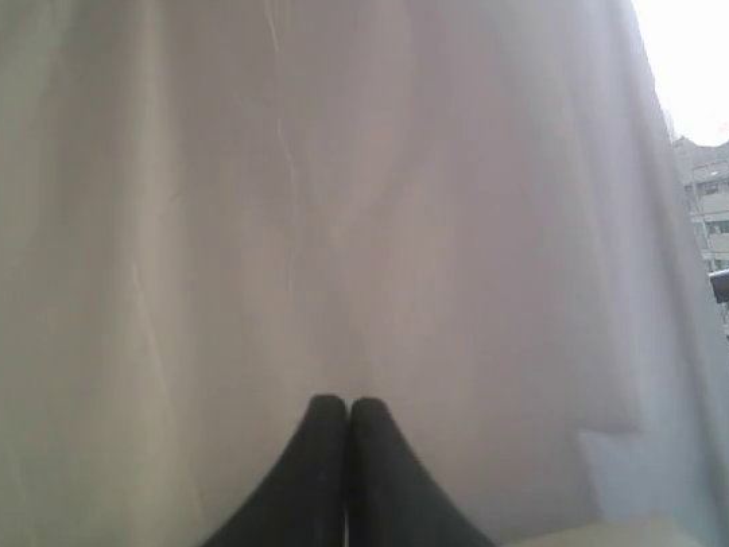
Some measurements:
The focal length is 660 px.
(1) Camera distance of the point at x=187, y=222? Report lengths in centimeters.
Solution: 72.4cm
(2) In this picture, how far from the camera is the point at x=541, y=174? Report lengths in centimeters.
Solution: 74.7cm
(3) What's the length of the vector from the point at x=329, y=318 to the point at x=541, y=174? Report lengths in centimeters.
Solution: 28.6cm
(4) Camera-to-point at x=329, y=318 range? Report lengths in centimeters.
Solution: 74.4cm
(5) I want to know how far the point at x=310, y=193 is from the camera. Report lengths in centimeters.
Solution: 73.0cm
